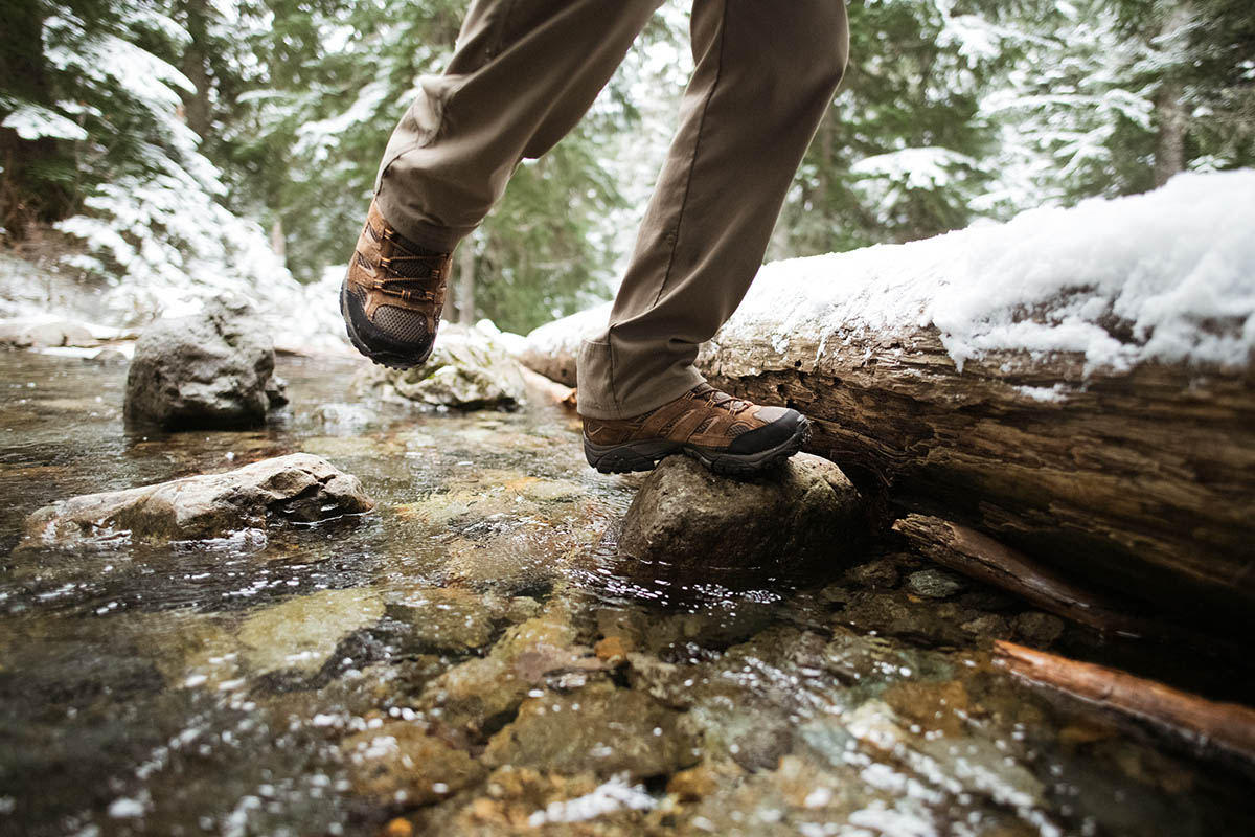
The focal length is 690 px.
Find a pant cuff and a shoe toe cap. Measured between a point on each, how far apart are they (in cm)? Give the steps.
Pant cuff: pixel (608, 390), depth ~ 86.9 cm
Shoe toe cap: pixel (770, 430), depth ~ 85.9 cm
Difference across the image ~ 20.7 cm
Depth difference = 86.9 - 85.9 = 1.0 cm
Total distance = sqrt(difference across the image**2 + depth difference**2) = sqrt(20.7**2 + 1.0**2) = 20.7 cm
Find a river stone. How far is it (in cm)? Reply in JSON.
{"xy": [202, 505], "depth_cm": 85.9}
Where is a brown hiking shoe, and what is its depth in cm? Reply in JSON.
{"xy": [697, 435], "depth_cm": 88.2}
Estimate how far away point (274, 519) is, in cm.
91.6
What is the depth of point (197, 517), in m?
0.847
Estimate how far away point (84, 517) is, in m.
0.846
